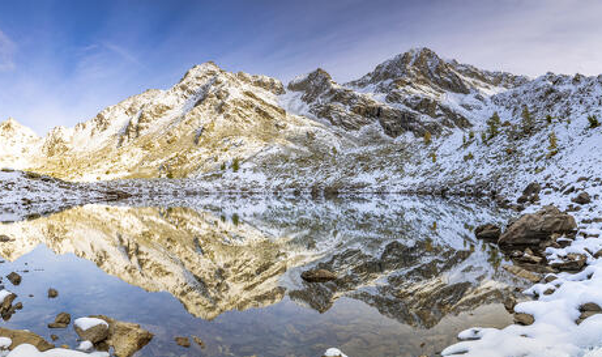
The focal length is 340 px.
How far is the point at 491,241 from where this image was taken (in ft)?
61.4

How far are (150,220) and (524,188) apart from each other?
3508 centimetres

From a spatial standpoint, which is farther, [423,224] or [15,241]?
[423,224]

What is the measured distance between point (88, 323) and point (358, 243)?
47.6 ft

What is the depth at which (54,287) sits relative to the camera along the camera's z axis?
473 inches

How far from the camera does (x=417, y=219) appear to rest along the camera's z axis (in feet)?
94.8

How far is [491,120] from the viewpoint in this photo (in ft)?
196

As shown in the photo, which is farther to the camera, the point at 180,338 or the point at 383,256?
the point at 383,256

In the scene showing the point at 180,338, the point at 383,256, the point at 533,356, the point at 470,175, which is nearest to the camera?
the point at 533,356

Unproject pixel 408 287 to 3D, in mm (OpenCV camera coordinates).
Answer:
(3809, 3905, 12315)

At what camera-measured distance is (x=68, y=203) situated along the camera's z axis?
51.5 metres

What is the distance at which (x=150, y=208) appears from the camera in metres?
44.8

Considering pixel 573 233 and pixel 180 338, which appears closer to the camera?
pixel 180 338

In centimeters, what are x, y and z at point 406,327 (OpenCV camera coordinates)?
(282, 400, 917)

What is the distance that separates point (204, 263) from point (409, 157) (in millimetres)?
62084

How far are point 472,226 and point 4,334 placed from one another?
24280 mm

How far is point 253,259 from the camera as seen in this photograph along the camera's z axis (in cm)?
1672

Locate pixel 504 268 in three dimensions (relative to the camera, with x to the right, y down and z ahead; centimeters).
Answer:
(793, 356, 1373)

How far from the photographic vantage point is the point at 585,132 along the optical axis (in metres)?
35.4

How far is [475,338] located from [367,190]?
6196 centimetres

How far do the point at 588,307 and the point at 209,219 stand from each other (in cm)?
3002

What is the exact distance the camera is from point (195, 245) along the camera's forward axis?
66.1 ft

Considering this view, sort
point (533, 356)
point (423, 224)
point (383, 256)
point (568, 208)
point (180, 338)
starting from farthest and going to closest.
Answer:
point (423, 224) > point (568, 208) > point (383, 256) > point (180, 338) > point (533, 356)
